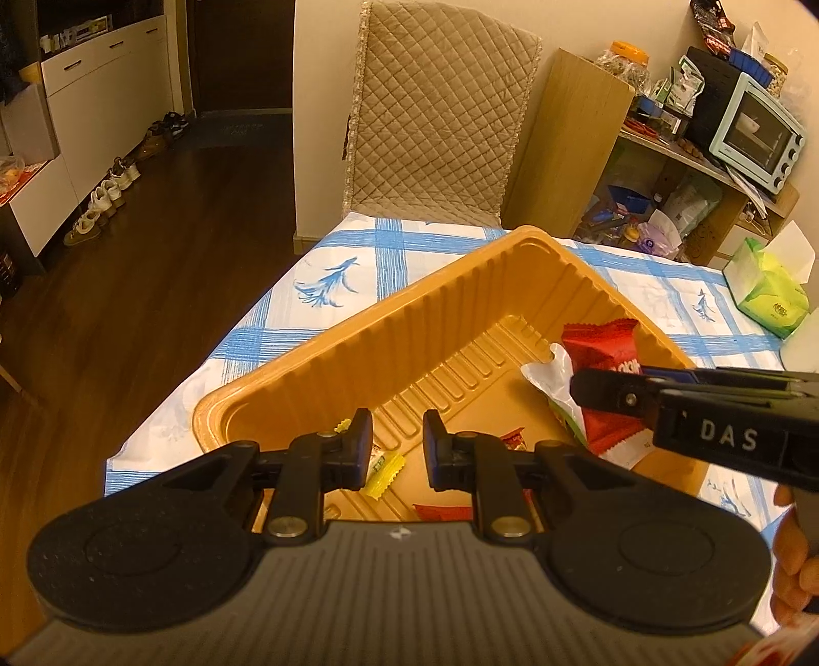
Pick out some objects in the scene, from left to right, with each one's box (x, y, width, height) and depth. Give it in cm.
shoe: [63, 211, 38, 36], 130.4 cm
shoe: [89, 185, 27, 33], 137.9 cm
shoe: [101, 177, 29, 31], 147.4 cm
shoe: [109, 157, 22, 35], 154.9 cm
shoe: [136, 130, 32, 31], 180.3 cm
orange plastic basket: [193, 226, 514, 295], 26.9 cm
beige quilted chair: [343, 2, 198, 225], 77.5 cm
yellow candy wrapper: [361, 446, 45, 54], 20.7 cm
red snack packet: [413, 504, 59, 18], 18.7 cm
white plastic packet: [521, 343, 66, 104], 24.6 cm
red snack packet: [562, 319, 83, 137], 16.5 cm
plastic jar: [595, 41, 56, 54], 70.3 cm
plastic jar: [618, 224, 22, 27], 90.7 cm

